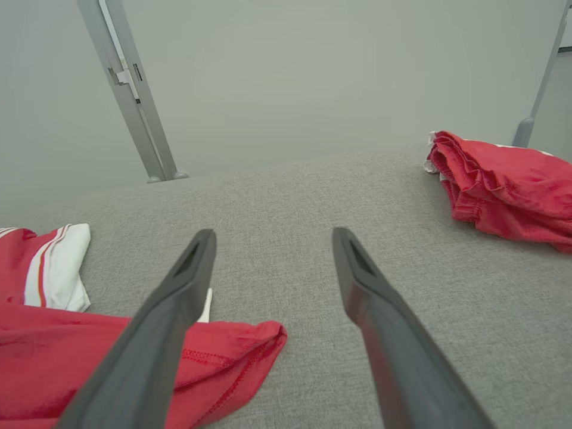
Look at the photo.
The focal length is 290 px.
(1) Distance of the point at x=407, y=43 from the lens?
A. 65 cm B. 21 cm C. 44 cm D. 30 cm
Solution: A. 65 cm
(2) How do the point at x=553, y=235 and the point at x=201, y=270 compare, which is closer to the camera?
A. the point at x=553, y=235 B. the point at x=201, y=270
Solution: B. the point at x=201, y=270
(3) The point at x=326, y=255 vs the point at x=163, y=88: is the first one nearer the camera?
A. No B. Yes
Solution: B. Yes
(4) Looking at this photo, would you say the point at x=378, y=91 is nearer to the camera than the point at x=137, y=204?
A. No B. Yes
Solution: A. No
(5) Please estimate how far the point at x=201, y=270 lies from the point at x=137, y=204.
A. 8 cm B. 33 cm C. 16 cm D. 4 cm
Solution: B. 33 cm
